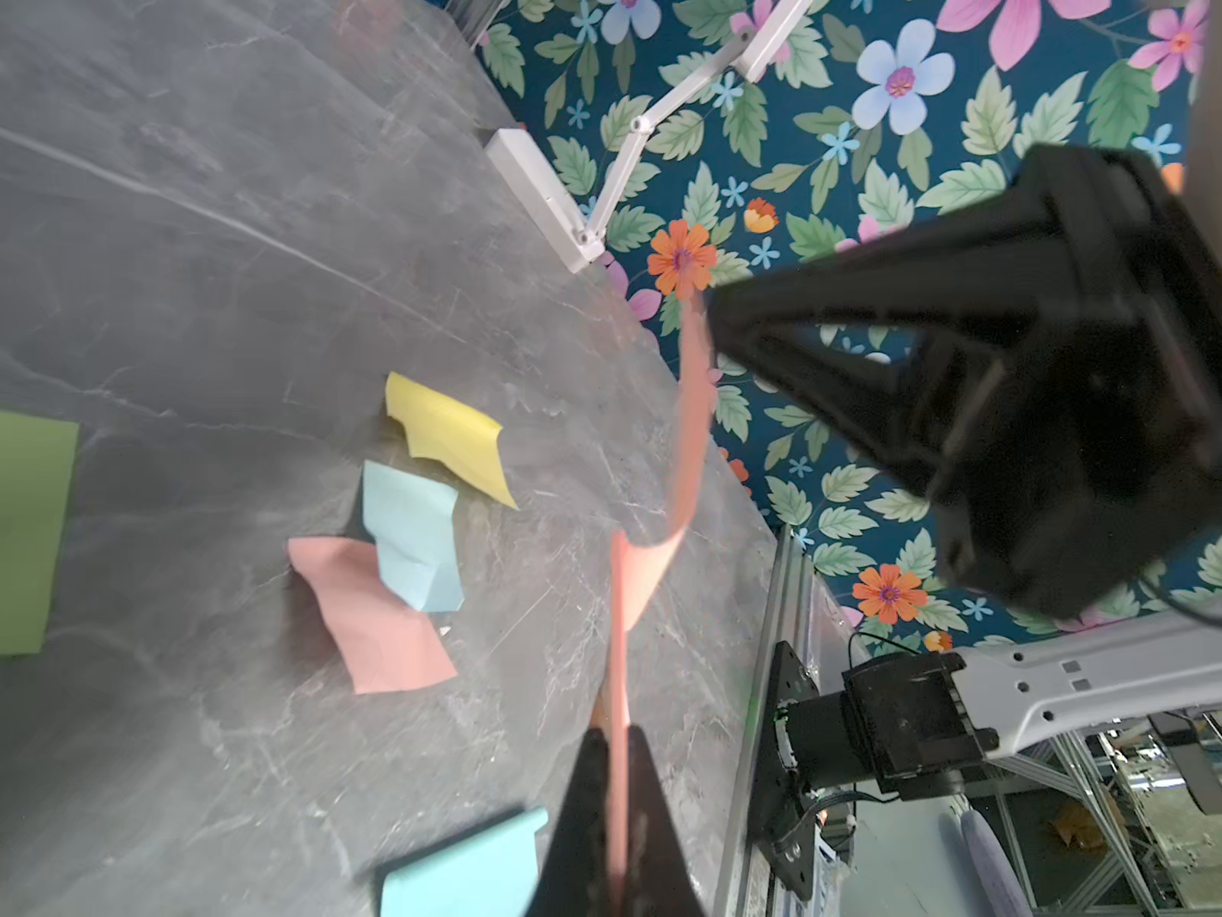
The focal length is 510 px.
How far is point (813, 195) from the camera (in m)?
0.59
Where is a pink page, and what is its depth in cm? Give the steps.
Pixel: (396, 657)
Edge pixels: (334, 537), (409, 689)
Size in the image = √((409 − 334)² + (689 − 537)²) = 169 px
Physical size ≈ 7.2 cm
Depth = focal length × physical size / size in the image = 510 × 7.2 / 169 = 21.7 cm
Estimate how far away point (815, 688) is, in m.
0.54
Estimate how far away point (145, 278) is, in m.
0.22
